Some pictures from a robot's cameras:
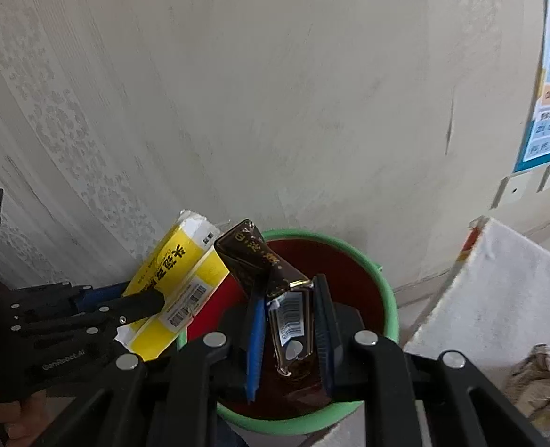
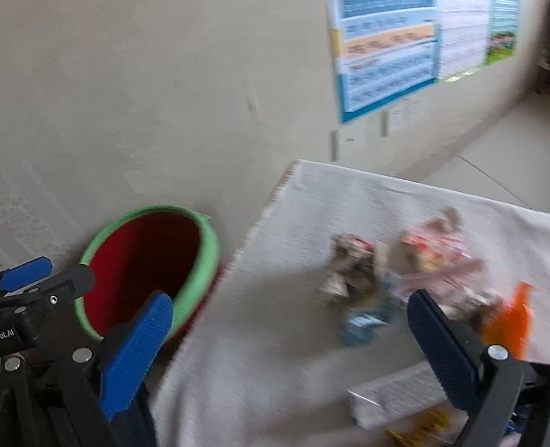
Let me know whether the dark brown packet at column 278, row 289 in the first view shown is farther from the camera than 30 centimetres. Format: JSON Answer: {"value": false}
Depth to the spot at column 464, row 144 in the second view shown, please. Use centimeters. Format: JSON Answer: {"value_cm": 103.7}
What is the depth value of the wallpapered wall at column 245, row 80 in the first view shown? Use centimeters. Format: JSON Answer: {"value_cm": 26.6}
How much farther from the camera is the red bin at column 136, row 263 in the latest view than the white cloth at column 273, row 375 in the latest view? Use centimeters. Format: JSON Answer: {"value_cm": 21.2}
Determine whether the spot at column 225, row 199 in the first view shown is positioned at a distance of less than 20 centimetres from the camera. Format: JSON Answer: {"value": false}
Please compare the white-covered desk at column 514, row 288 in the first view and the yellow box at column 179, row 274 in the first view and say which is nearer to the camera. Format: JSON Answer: {"value": "yellow box"}
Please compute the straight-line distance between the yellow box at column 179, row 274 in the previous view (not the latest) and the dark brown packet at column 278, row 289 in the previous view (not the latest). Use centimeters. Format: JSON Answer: {"value_cm": 11.7}
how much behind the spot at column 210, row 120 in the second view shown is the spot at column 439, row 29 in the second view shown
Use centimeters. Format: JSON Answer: {"value_cm": 10.2}
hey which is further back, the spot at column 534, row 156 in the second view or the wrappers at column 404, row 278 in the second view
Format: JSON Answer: {"value": "spot at column 534, row 156 in the second view"}
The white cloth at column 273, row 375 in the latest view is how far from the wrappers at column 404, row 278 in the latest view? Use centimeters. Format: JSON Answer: {"value_cm": 17.1}
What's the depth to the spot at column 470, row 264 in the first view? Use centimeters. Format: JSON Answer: {"value_cm": 29.1}
